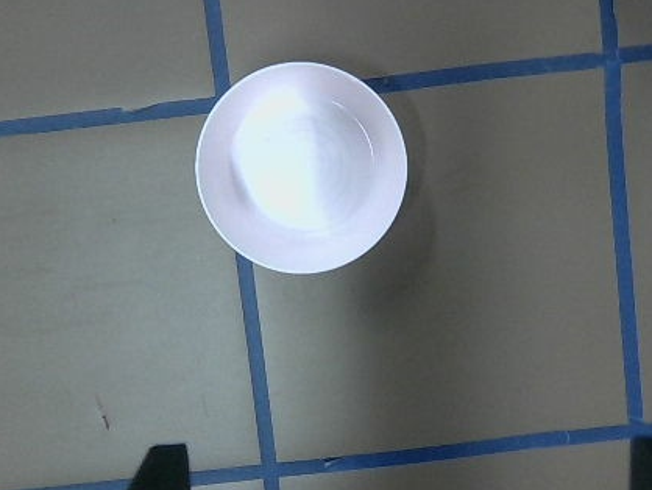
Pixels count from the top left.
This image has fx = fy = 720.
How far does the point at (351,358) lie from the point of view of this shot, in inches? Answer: Roughly 18.6 inches
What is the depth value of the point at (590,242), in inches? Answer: Roughly 17.8 inches
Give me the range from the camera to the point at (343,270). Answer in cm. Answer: Roughly 46.2 centimeters
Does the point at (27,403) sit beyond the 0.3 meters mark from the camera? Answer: Yes
